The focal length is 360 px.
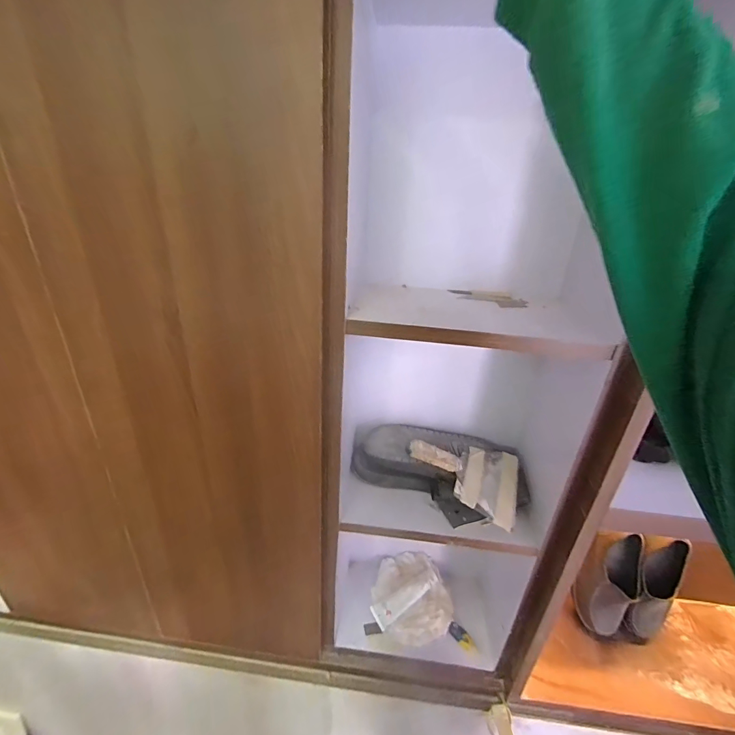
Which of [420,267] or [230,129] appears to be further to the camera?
[420,267]

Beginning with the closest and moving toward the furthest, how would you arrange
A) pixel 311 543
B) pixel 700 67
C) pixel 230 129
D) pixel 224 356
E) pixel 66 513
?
1. pixel 700 67
2. pixel 230 129
3. pixel 224 356
4. pixel 311 543
5. pixel 66 513

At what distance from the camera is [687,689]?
0.727 metres

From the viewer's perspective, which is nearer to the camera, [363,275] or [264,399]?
[264,399]

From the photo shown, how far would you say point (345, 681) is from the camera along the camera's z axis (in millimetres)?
752

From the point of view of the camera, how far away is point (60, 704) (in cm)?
93.1

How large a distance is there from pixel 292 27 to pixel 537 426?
2.075 ft

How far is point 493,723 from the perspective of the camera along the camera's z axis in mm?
672

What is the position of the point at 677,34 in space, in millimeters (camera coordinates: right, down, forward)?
(147, -157, 171)

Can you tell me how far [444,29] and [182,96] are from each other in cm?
32.2

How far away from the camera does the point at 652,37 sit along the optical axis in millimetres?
176

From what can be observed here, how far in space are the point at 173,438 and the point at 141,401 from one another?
0.227 ft

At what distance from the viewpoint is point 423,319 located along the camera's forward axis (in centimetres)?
46.8

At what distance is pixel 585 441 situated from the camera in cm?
48.5

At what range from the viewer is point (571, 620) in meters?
0.807

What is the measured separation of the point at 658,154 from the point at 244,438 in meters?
0.512

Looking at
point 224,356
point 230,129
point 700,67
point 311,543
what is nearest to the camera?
point 700,67

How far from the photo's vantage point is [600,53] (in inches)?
7.33

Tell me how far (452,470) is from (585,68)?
21.34 inches

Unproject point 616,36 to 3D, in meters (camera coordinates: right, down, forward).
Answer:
(0.126, -0.167, 0.184)

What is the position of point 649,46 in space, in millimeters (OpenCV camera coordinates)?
(138, -156, 177)

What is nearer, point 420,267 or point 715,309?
point 715,309

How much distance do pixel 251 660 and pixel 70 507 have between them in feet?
1.555
